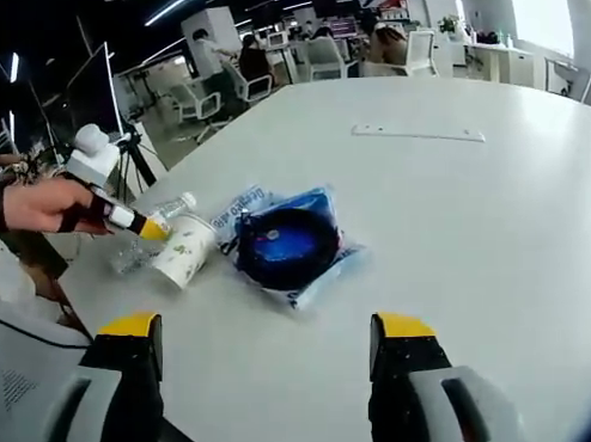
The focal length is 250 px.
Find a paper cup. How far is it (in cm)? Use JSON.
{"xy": [188, 247], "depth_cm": 28.6}
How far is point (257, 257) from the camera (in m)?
0.267
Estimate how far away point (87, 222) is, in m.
0.305
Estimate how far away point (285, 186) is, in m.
0.412
